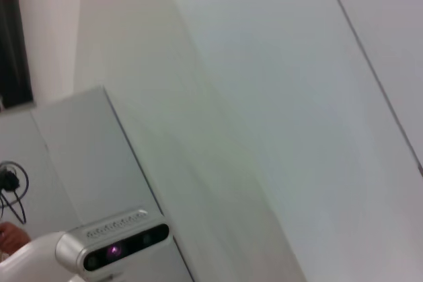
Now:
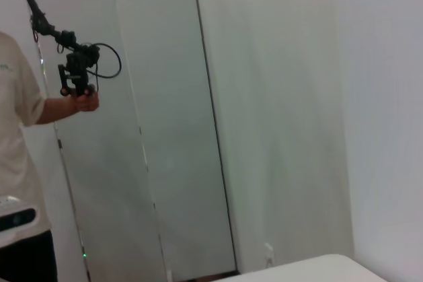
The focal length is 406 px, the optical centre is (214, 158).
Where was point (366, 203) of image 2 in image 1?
[307, 251]
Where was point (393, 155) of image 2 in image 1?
[307, 204]
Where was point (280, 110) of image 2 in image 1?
[221, 198]
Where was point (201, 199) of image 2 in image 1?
out of view
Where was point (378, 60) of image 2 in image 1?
[269, 138]
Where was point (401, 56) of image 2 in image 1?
[282, 131]
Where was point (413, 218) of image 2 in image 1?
[341, 249]
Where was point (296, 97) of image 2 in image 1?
[229, 183]
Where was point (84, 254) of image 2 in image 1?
out of view
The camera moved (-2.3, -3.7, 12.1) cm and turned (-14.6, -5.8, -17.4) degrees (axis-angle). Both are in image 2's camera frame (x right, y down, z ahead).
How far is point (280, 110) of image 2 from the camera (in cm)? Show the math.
Match in image 1: (221, 198)
Lens distortion: small
With the camera's turn undone = (221, 198) rotated by (14.6, 5.8, 17.4) degrees = (265, 102)
Shift in x = 265 − 280 = -15 px
Pixels from centre = 265 − 214 = 51 px
Depth = (focal length × move right − pixels from centre × move ahead) ÷ shift = (406 × (-2.3) − 51 × 12.1) ÷ (-15) = (-933.8 − 617.1) ÷ (-15) = -1550.9 ÷ (-15) = 103.4 cm
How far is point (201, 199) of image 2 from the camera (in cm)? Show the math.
Match in image 1: out of view, so can't triangulate
Estimated depth ≈ 157.5 cm
